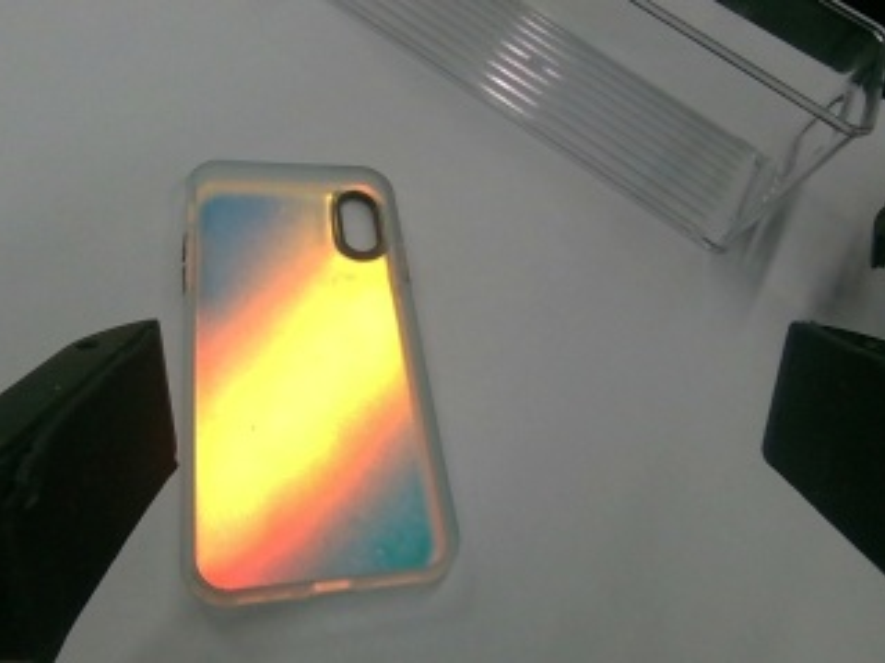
Prompt: What width must the gripper clear to close on the phone case?
Response: 73 millimetres

Prompt: Tell me the distance from the camera to the phone case.
Response: 174 millimetres

